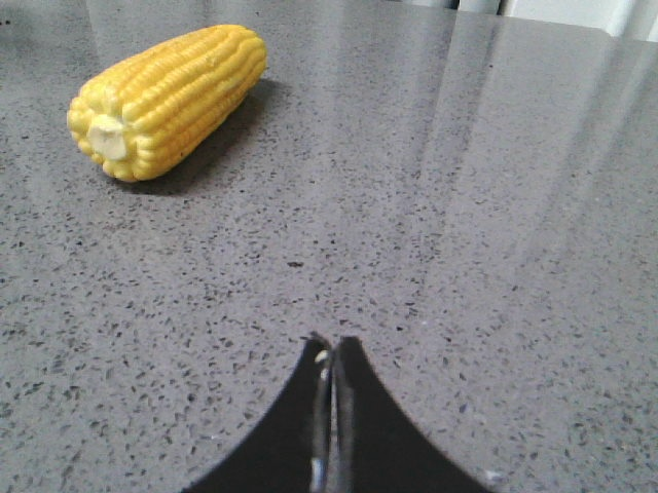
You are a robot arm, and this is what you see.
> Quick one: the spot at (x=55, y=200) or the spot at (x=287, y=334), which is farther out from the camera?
the spot at (x=55, y=200)
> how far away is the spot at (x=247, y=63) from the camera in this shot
~11.7 inches
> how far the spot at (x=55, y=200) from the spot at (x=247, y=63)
~5.3 inches
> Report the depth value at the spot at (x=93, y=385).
~6.0 inches
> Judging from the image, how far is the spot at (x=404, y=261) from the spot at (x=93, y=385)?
~4.9 inches
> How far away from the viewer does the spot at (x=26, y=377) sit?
~6.0 inches
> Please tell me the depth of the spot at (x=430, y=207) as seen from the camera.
~9.9 inches
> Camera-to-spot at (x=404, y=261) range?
~8.5 inches
